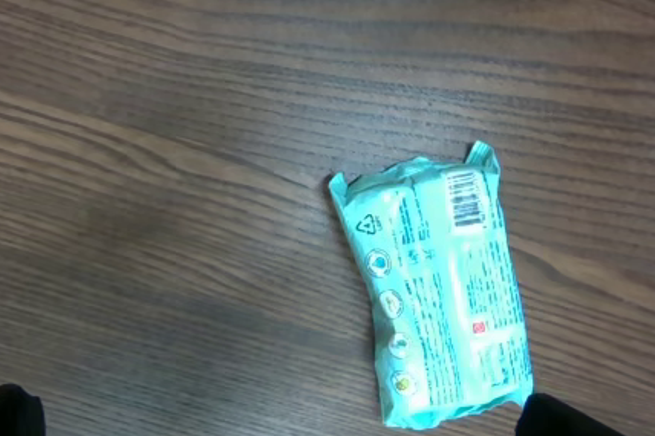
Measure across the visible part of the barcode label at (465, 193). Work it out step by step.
Actual span ≈ 2.5 cm
Edge pixels: (463, 173), (469, 228)
Span in the image = √((469 - 463)² + (228 - 173)²) = 55 px
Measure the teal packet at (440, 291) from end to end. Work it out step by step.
Actual span ≈ 12.1 cm
Edge pixels: (411, 161), (468, 413)
Span in the image = √((468 - 411)² + (413 - 161)²) = 258 px
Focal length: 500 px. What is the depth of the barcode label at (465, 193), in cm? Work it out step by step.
Distance from the camera = focal length × actual span / span in the image = 500 × 2.5 / 55 = 22.7 cm
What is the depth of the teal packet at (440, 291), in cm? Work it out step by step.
Distance from the camera = focal length × actual span / span in the image = 500 × 12.1 / 258 = 23.4 cm
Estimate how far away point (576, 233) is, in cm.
25.0
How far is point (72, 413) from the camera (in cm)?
25.1
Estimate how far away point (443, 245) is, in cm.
22.3
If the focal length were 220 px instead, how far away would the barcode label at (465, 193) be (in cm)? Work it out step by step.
Distance from the camera = focal length × actual span / span in the image = 220 × 2.5 / 55 = 10.0 cm
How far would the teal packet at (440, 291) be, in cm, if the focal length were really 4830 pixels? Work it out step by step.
Distance from the camera = focal length × actual span / span in the image = 4830 × 12.1 / 258 = 226.5 cm
